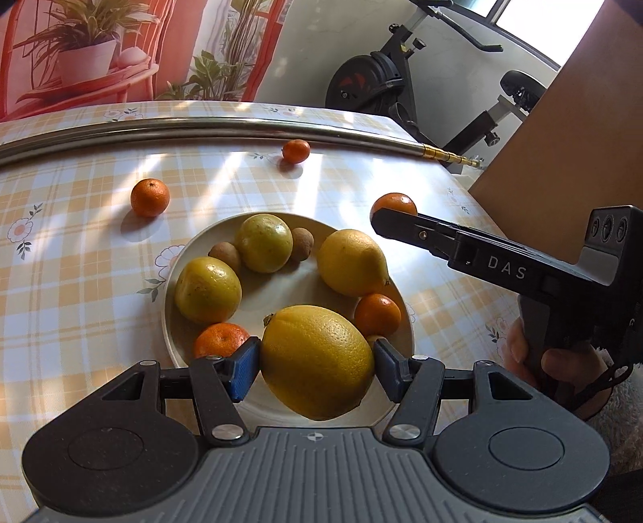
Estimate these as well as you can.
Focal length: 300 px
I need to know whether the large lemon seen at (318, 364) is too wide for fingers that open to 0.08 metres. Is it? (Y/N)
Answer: N
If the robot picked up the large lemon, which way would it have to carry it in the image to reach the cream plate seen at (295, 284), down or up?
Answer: up
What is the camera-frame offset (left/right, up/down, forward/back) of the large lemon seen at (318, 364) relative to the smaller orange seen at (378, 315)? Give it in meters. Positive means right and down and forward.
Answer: [-0.049, 0.004, -0.113]
